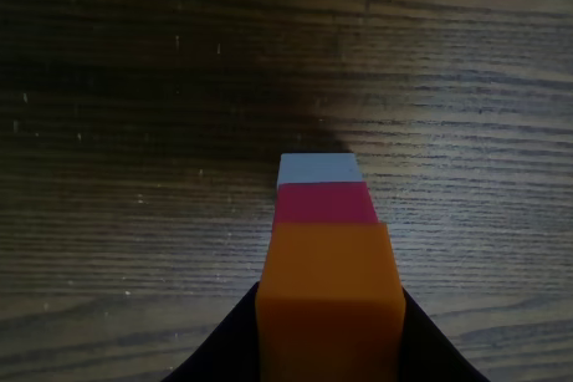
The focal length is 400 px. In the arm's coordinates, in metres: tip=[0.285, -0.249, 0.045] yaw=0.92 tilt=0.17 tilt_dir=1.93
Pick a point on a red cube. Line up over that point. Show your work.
Red cube: pixel (322, 203)
Going straight down, the gripper lands at: (325, 307)
Offset right in the picture ~ -0.001 m
Offset up in the picture ~ 0.019 m
Picture right, in the arm's axes = (cos(yaw), sin(yaw)) = (cos(0.92), sin(0.92)) = (0.606, 0.796)
Picture up, in the arm's axes = (-sin(yaw), cos(yaw)) = (-0.796, 0.606)
Move = offset right * picture right + offset up * picture up = -0.001 * (0.606, 0.796) + 0.019 * (-0.796, 0.606) = (-0.016, 0.011) m
Target = tip + move = (0.285, -0.249) + (-0.016, 0.011) = (0.269, -0.238) m
Distance to move = sqrt((-0.016)**2 + 0.011**2) = 0.019 m
Already lined up (within 0.02 m)? 0.019 < 0.02, so yes
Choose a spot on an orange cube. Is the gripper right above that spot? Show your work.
Orange cube: pixel (331, 283)
Going straight down, the gripper lands at: (325, 307)
Offset right in the picture ~ -0.001 m
Offset up in the picture ~ 0.017 m
Picture right, in the arm's axes = (cos(yaw), sin(yaw)) = (cos(0.92), sin(0.92)) = (0.606, 0.796)
Picture up, in the arm's axes = (-sin(yaw), cos(yaw)) = (-0.796, 0.606)
Move = offset right * picture right + offset up * picture up = -0.001 * (0.606, 0.796) + 0.017 * (-0.796, 0.606) = (-0.014, 0.010) m
Target = tip + move = (0.285, -0.249) + (-0.014, 0.010) = (0.271, -0.239) m
Distance to move = sqrt((-0.014)**2 + 0.010**2) = 0.017 m
Lined up (within 0.02 m)? 0.017 < 0.02, so yes
